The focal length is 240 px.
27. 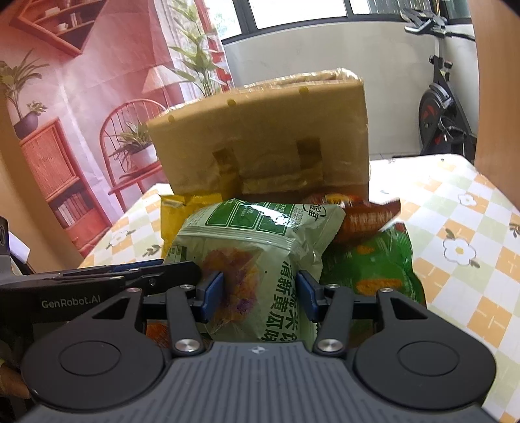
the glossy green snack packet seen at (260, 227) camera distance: 14.1 cm
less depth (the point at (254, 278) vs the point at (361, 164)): The point at (254, 278)
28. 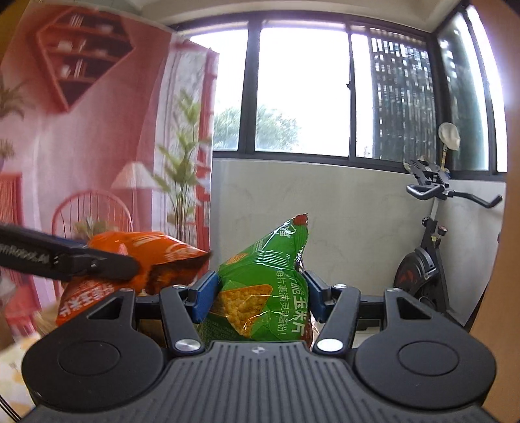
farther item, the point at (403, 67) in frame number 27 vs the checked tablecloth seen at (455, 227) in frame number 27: The point at (403, 67) in frame number 27
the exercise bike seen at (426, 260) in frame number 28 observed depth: 100.6 cm
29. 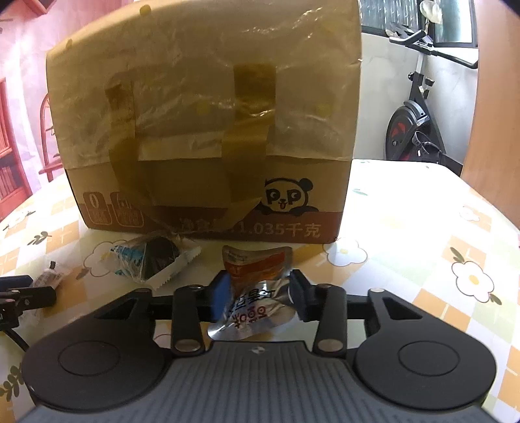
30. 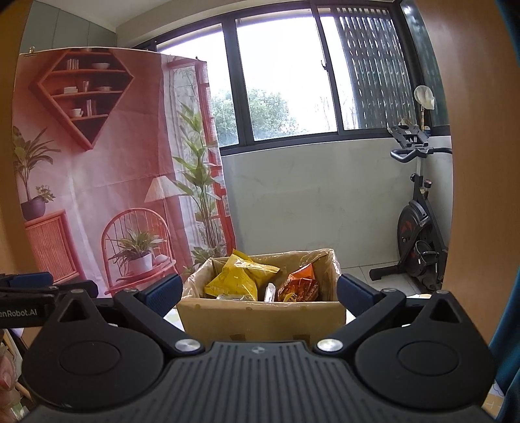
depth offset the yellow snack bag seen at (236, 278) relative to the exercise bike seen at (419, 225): -69.7 cm
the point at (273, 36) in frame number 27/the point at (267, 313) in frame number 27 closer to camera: The point at (267, 313) in frame number 27
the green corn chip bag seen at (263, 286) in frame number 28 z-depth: 11.9 cm
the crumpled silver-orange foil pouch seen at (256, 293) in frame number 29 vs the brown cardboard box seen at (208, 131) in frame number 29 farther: The brown cardboard box
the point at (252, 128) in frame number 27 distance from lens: 28.2 cm
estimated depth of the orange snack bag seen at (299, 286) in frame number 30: 43.0 cm
